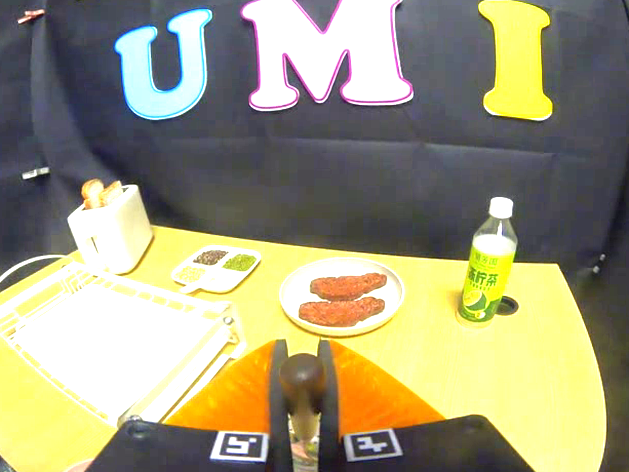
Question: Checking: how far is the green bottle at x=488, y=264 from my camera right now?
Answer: Somewhere near 38.1 centimetres.

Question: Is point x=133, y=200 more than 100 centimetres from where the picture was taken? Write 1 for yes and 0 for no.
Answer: 0

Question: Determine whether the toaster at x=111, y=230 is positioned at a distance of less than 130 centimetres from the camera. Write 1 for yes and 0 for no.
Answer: 1

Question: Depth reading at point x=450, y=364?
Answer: 38.2 centimetres.

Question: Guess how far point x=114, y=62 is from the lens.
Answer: The depth is 68.1 centimetres.

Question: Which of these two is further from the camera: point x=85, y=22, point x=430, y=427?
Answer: Point x=85, y=22 is deeper.

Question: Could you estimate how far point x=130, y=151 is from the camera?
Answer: 80.4 centimetres or so.

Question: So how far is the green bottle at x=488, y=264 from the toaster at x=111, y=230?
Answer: I get 65.8 centimetres.

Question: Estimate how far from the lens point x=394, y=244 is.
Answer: Looks like 73.9 centimetres.

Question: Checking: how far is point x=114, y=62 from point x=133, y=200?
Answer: Approximately 46.8 centimetres.

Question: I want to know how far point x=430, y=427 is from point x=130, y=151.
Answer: Somewhere around 96.4 centimetres.

